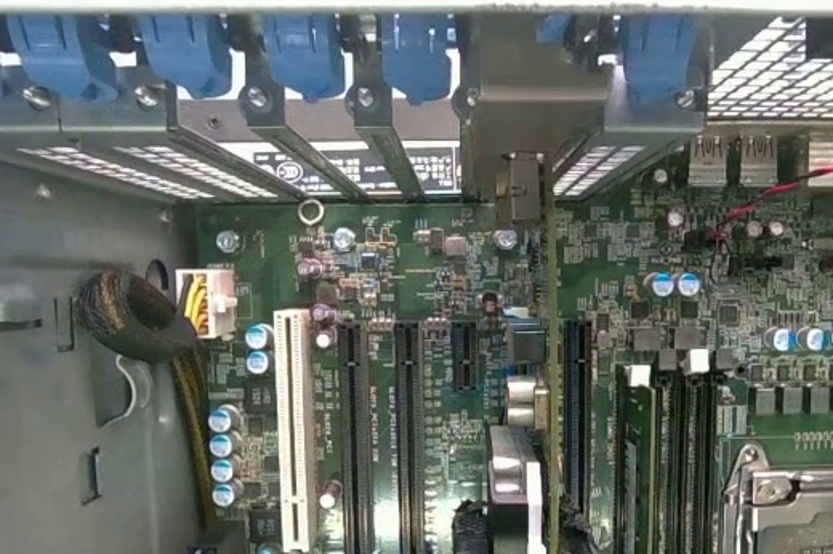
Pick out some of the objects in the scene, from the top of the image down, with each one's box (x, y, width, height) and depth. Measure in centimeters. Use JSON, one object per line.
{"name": "blue plastic latch", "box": [380, 13, 70, 91], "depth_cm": 10.6}
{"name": "blue plastic latch", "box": [537, 13, 36, 32], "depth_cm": 11.0}
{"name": "blue plastic latch", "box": [6, 14, 113, 88], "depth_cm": 10.4}
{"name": "blue plastic latch", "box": [138, 14, 94, 84], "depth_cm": 10.5}
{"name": "blue plastic latch", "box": [263, 14, 83, 88], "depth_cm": 10.6}
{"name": "blue plastic latch", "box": [622, 14, 73, 90], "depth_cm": 10.6}
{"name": "black cable bundle", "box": [77, 271, 139, 254], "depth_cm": 16.6}
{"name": "white pci slot", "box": [274, 309, 43, 243], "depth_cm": 21.9}
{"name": "black ram slot", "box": [562, 320, 31, 197], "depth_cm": 23.4}
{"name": "black pcie slot", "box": [450, 320, 29, 72], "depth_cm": 22.4}
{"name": "silver capacitor", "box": [208, 405, 34, 29], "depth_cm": 22.3}
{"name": "silver capacitor", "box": [211, 479, 32, 29], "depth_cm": 22.5}

